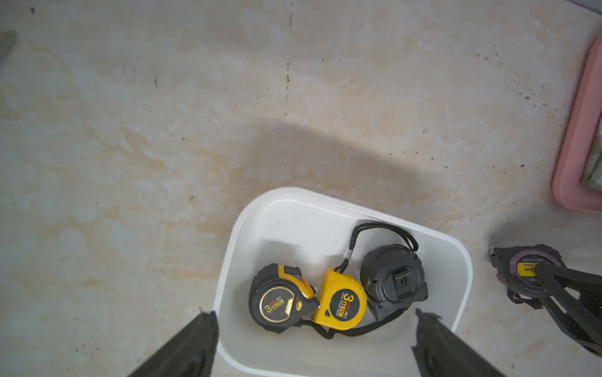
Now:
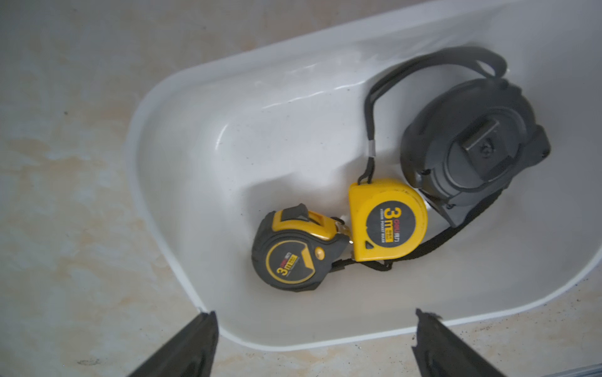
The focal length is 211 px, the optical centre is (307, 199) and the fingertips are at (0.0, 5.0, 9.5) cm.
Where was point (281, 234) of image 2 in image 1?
[282, 281]
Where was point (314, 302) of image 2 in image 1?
[275, 344]
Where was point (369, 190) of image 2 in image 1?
[341, 277]
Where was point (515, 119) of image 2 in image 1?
[417, 274]
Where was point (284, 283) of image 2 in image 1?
[263, 319]
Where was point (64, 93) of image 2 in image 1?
[191, 130]
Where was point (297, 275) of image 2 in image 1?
[276, 316]
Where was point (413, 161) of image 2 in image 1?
[369, 272]
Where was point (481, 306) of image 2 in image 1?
out of view
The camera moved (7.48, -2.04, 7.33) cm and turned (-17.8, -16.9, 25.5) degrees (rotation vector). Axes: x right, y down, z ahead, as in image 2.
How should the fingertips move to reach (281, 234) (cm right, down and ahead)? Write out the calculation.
Match in image 1: (282, 281)
Lens distortion: small
Without the rotation = (282, 281) rotated by (17.8, 16.9, -25.5) degrees = (365, 204)
Shift in x = 365 - 281 = 84 px
Pixels from centre = 365 - 307 = 58 px
Depth = (focal length * move right - pixels from centre * move ahead) / shift = (211 * 7.48 - 58 * 7.33) / 84 = (1578.28 - 425.14) / 84 = 1153.14 / 84 = 13.7 cm
Right of the camera: about -1.8 cm
Down from the camera: about 2.1 cm
From the fingertips = (right, down, depth) - fingertips = (-1.8, 2.1, 13.7) - (0.0, 5.0, 9.5) = (-1.8, -2.9, 4.2) cm
Between the fingers? no
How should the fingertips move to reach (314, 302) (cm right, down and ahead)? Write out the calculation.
Match in image 1: (275, 344)
Lens distortion: small, but non-square pixels can throw off triangulation
Depth by eye: about 18.1 cm
Right of the camera: about 0.6 cm
Down from the camera: about 8.2 cm
From the fingertips = (right, down, depth) - fingertips = (0.6, 8.2, 18.1) - (0.0, 5.0, 9.5) = (0.6, 3.2, 8.6) cm
Between the fingers? no
